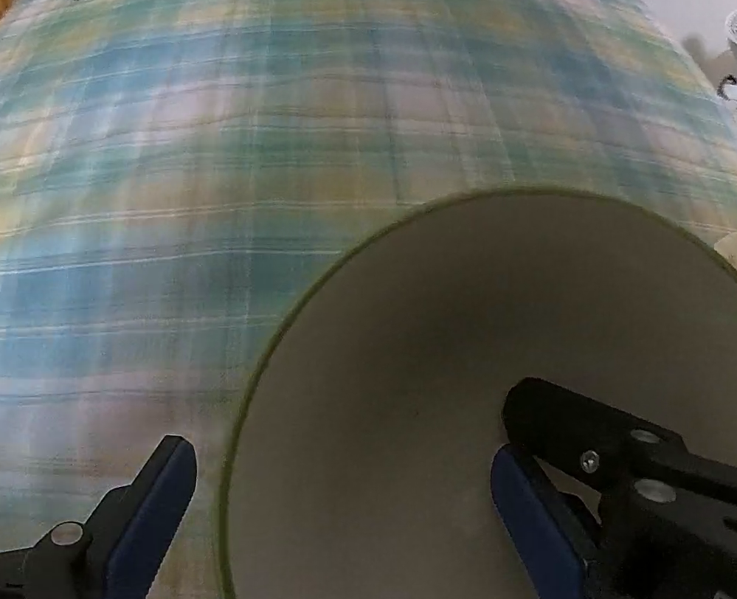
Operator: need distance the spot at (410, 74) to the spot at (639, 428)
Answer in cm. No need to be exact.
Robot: 23cm
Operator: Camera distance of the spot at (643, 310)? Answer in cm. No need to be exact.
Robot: 10cm
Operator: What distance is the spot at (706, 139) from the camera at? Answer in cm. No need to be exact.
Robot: 27cm
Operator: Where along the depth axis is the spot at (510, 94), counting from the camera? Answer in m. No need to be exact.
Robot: 0.25m
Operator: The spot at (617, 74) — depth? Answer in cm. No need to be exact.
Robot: 29cm
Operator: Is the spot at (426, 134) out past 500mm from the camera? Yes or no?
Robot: no
